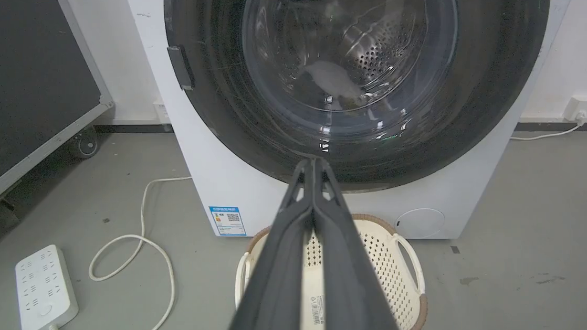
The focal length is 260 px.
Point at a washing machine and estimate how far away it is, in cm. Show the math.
Location: (363, 67)
Endpoints: (164, 103), (524, 103)
Apparent size = 524 − 164 = 360 px
Real size ≈ 60.8 cm
Depth = focal length × real size / apparent size = 260 × 60.8 / 360 = 43.9 cm
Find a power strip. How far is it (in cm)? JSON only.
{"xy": [46, 298], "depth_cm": 53.7}
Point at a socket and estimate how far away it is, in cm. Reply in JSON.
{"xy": [583, 103], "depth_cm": 95.2}
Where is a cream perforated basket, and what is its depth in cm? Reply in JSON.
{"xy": [382, 242], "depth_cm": 54.1}
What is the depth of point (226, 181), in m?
0.54
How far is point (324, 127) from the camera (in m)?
0.49
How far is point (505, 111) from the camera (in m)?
0.37
